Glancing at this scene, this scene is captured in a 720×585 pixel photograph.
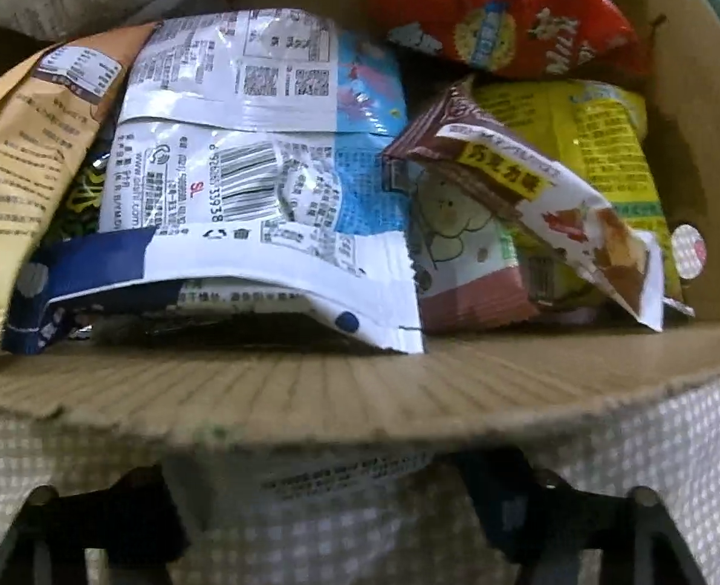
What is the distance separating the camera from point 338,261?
0.07 meters

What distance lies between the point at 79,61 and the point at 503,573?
18.5 centimetres

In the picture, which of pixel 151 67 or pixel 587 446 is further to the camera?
pixel 587 446

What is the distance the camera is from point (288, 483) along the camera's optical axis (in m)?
0.09

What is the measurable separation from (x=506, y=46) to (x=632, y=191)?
0.186 feet

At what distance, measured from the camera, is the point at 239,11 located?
8.1cm

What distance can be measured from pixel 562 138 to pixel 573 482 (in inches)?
4.00

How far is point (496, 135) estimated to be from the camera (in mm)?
69

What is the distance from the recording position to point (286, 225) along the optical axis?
2.61 inches

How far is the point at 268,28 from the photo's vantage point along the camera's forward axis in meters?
0.08

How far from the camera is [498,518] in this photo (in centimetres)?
6.4

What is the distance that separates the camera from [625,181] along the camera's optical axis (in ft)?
0.27

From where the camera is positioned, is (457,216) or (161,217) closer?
(161,217)

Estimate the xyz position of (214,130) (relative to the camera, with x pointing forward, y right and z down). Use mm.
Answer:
(74, -32, -37)

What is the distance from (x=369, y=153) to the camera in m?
0.09

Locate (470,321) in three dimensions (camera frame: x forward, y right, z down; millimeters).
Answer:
(88, 27, 7)

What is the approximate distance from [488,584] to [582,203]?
0.10 m

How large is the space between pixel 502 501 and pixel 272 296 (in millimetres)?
62

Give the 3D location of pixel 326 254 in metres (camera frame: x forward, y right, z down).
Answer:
(0.069, -0.006, -0.007)

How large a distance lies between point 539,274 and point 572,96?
0.06 m
